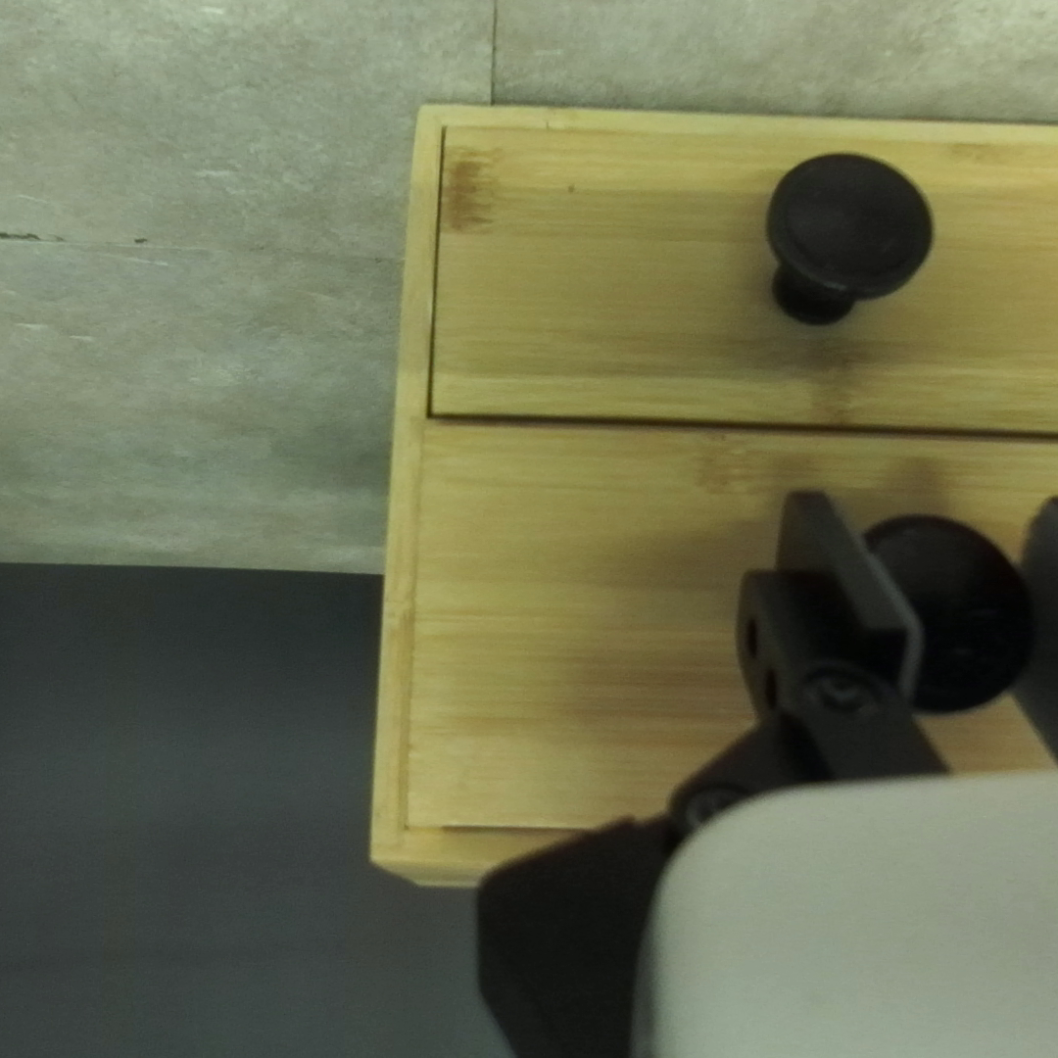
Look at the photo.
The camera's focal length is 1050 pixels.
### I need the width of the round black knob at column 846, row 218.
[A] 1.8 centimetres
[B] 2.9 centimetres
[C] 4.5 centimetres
[B] 2.9 centimetres

